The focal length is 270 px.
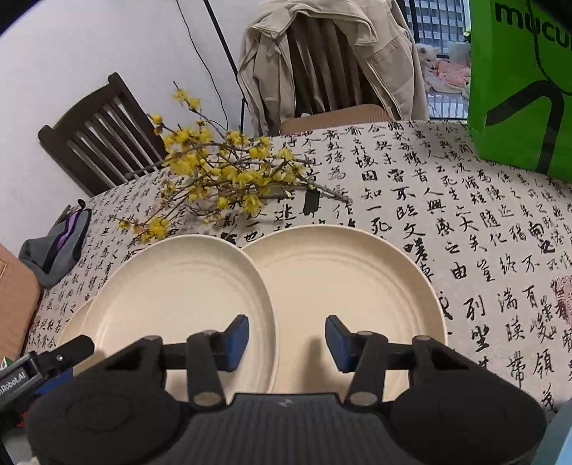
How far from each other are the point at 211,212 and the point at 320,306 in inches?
7.40

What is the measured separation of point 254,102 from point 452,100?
206.6 cm

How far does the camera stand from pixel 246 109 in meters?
1.429

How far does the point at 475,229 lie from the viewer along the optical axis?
216 millimetres

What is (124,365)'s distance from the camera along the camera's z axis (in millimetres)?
72

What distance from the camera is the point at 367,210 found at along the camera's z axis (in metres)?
0.265

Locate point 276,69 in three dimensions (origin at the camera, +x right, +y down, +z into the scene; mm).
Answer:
(-38, -665, 762)

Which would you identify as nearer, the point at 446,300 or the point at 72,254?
the point at 446,300

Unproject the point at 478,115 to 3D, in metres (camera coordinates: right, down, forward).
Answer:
(0.257, -0.192, 0.248)

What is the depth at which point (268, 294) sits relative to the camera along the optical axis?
16.7 centimetres

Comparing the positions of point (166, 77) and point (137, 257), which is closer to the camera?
point (137, 257)

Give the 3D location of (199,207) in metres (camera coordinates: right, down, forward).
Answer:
(-0.119, -0.069, 0.344)

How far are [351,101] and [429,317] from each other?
0.960 m

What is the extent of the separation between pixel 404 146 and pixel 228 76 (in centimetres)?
141.0

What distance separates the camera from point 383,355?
0.078 meters

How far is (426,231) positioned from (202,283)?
211mm

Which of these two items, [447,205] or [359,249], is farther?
[447,205]

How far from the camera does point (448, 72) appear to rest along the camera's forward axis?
2017 mm

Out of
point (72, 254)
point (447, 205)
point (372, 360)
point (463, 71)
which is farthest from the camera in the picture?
point (463, 71)

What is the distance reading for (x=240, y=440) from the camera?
0.141 feet

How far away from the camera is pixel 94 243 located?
0.383m

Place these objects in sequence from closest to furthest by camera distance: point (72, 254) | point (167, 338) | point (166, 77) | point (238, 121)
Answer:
point (167, 338)
point (72, 254)
point (166, 77)
point (238, 121)

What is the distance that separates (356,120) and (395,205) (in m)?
0.693
